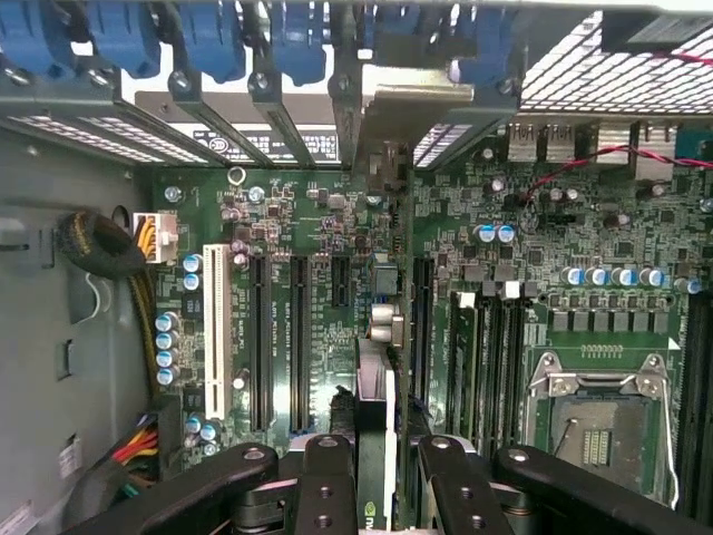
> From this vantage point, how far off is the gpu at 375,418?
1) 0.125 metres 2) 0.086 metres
1)
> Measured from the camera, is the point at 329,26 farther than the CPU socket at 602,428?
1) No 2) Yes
1)
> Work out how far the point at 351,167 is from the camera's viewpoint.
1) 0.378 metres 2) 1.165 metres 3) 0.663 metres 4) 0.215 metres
4)
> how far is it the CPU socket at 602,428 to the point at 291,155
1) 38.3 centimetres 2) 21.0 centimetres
2)
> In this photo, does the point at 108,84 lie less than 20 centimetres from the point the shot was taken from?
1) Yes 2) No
1)
